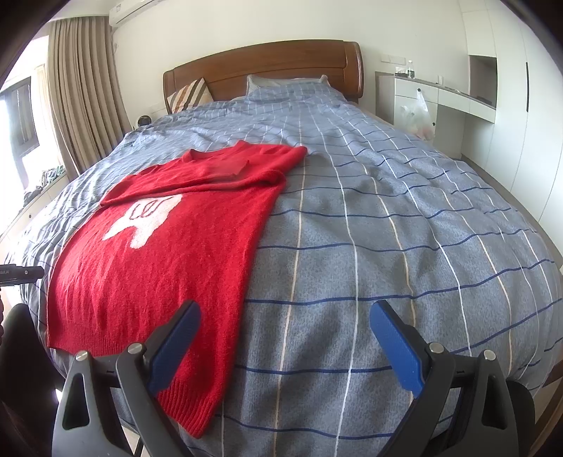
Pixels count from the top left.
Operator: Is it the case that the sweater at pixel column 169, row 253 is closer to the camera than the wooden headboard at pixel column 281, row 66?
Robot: Yes
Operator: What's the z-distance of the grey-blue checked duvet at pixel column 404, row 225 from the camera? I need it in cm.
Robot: 20.2
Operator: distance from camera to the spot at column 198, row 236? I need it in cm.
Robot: 20.4
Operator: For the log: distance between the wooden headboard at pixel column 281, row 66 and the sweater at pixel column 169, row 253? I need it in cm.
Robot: 186.7
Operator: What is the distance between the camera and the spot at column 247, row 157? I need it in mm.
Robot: 374
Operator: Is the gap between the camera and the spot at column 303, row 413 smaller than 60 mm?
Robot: No
